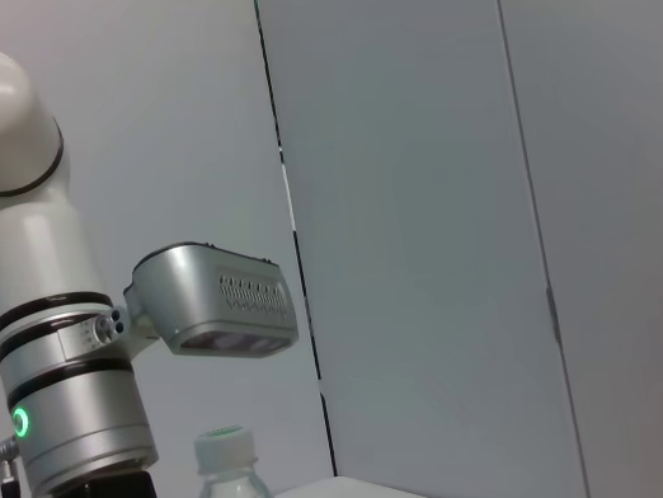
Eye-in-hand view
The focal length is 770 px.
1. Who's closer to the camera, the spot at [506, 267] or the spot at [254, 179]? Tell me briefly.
The spot at [506, 267], by the look of it.
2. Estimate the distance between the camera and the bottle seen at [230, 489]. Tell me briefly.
0.416 m from the camera.
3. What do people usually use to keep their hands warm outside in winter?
Gloves or mittens
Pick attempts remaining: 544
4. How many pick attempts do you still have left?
I have 544 pick attempts left.
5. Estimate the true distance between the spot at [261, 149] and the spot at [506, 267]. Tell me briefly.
roughly 0.416 m
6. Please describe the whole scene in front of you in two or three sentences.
On the left is a white and silver robot arm with black bands, a glowing green ring and a silver camera unit attached to its side. Below the camera unit, the top of a clear bottle with a pale cap is visible at the bottom of the view. Behind them are large, plain grey panels separated by thin seams.
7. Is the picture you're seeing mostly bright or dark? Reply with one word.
Bright
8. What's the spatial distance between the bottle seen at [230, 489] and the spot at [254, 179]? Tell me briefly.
0.615 m
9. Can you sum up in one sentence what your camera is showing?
A white and silver robot arm with a camera mounted on it stands beside the top of a clear plastic bottle, in front of plain grey panels.
